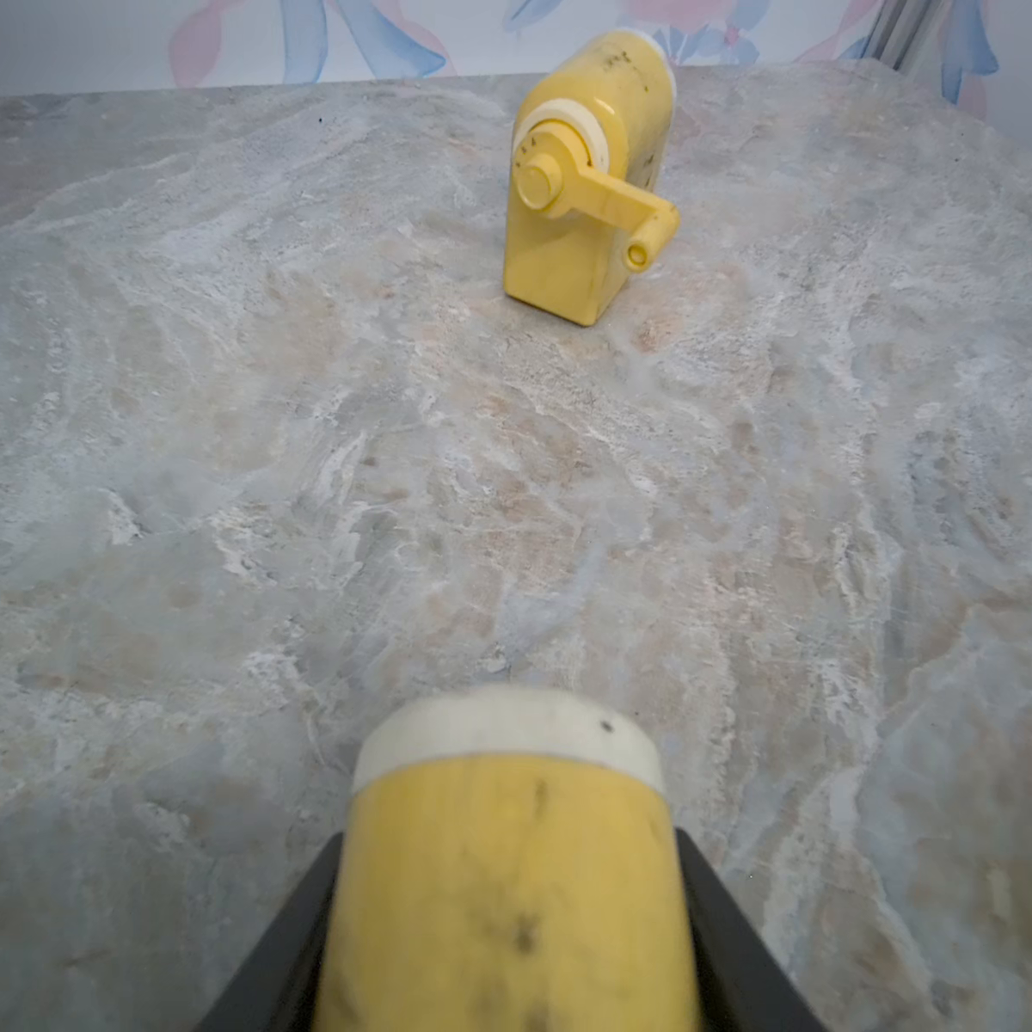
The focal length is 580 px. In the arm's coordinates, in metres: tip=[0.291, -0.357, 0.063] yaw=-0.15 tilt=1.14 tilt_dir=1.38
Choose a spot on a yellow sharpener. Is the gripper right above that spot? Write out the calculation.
Yellow sharpener: at (502, 912)
Where the gripper would land: (507, 851)
Gap right in the image: about -0.004 m
Gap up in the image: about -0.013 m
Image right, in the arm's axes = (cos(yaw), sin(yaw)) = (cos(-0.15), sin(-0.15)) = (0.989, -0.149)
Image up, in the arm's axes = (-sin(yaw), cos(yaw)) = (0.149, 0.989)
Move = gap right * image right + gap up * image up = -0.004 * (0.989, -0.149) + (-0.013) * (0.149, 0.989) = (-0.006, -0.012) m
Target = tip + move = (0.291, -0.357) + (-0.006, -0.012) = (0.285, -0.369) m
Length of the move = sqrt((-0.006)^2 + (-0.012)^2) = 0.013 m
Lined up (within 0.02 m)? 0.013 < 0.02, so yes
